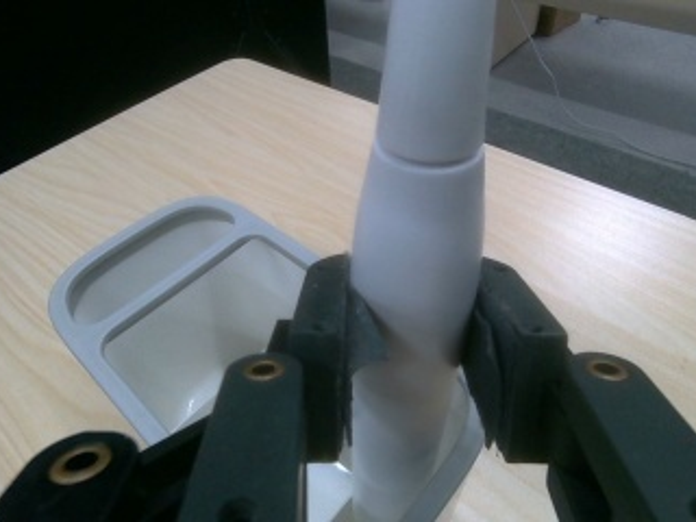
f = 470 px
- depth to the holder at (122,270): 7.2 in.
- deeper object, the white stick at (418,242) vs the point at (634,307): The point at (634,307).
